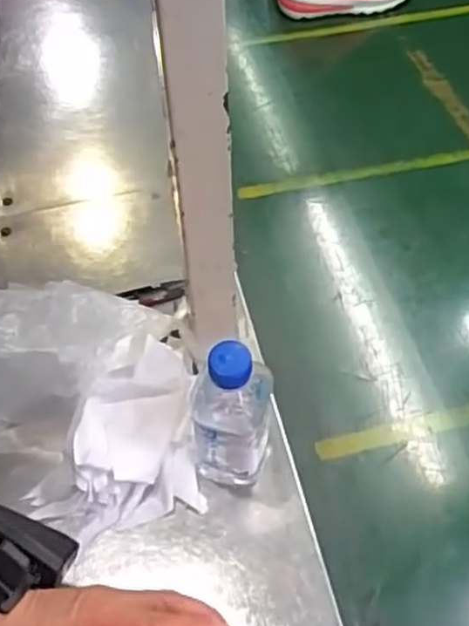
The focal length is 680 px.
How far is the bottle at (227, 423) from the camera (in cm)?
55.7
